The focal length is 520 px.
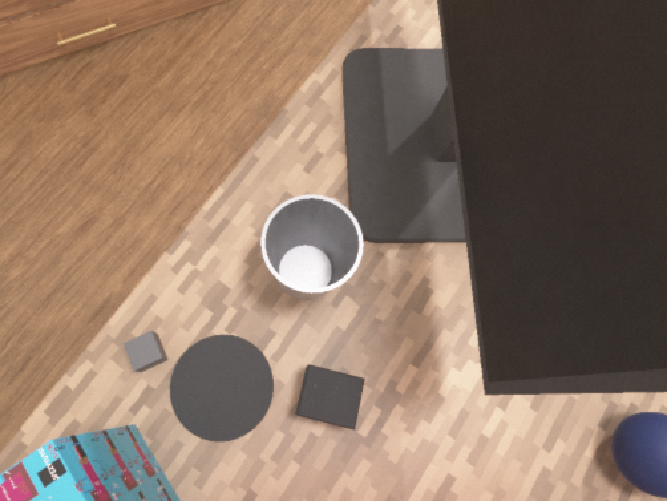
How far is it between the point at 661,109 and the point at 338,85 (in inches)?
15.05

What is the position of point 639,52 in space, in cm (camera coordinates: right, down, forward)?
(12.9, -8.4, 22.9)

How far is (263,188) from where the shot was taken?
516 millimetres

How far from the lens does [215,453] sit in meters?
0.445

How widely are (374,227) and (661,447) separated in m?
0.289

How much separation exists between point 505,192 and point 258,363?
25.5 cm

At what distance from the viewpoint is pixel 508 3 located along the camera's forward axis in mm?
349

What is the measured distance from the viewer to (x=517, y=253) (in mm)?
342

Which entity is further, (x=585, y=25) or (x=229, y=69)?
(x=229, y=69)

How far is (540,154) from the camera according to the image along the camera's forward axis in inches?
12.29

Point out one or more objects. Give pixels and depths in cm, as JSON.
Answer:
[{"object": "ball", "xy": [659, 455], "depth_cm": 42.6}, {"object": "block", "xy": [330, 396], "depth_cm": 43.4}, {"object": "cup", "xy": [311, 245], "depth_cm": 49.9}, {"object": "box", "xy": [91, 499], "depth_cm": 27.6}]

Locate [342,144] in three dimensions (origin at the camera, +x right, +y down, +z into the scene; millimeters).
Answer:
(8, -111, 539)

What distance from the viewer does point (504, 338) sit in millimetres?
363

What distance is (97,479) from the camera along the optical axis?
30.0 cm

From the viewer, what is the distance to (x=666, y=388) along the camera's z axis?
0.719ft

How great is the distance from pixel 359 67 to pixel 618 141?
0.359 m
